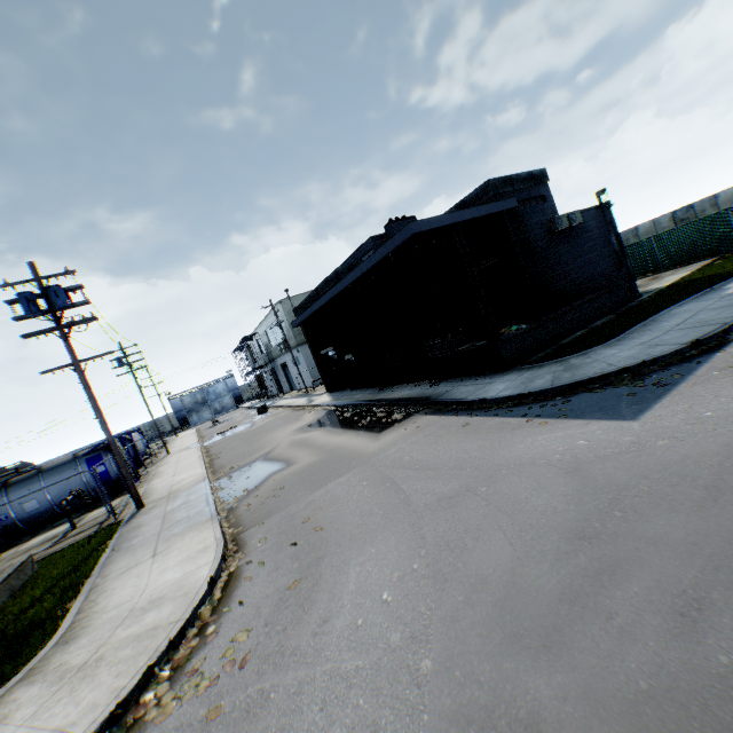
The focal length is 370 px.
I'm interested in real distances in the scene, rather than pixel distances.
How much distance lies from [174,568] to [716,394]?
10585 millimetres

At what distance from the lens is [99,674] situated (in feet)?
16.3

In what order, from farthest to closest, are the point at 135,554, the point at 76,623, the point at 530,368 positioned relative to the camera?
1. the point at 530,368
2. the point at 135,554
3. the point at 76,623

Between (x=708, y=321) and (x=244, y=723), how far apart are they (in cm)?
1288

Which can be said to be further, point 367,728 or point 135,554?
point 135,554

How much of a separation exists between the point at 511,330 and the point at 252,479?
11.8 meters

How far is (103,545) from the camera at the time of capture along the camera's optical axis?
38.5ft

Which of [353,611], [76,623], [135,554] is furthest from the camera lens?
[135,554]

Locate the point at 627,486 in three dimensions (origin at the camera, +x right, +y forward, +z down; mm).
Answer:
(3469, 4879, 1593)

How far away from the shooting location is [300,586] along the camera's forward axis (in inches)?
216

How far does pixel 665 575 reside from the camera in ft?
11.3

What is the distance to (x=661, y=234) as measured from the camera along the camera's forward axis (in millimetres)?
22609

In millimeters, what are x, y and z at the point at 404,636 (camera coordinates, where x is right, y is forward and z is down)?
(409, 3904, 2873)

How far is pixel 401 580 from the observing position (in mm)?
4785

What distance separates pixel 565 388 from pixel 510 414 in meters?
1.53

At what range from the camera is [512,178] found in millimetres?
15695

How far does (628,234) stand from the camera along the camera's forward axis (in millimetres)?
29609

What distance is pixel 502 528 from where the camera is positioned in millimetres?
5016

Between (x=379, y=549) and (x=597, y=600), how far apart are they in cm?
302

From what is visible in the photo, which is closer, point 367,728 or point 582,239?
point 367,728

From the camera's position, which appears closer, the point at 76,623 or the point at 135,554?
the point at 76,623

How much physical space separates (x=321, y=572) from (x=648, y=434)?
5643mm

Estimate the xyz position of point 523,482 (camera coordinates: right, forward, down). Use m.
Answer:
(2.55, 5.93, 1.88)
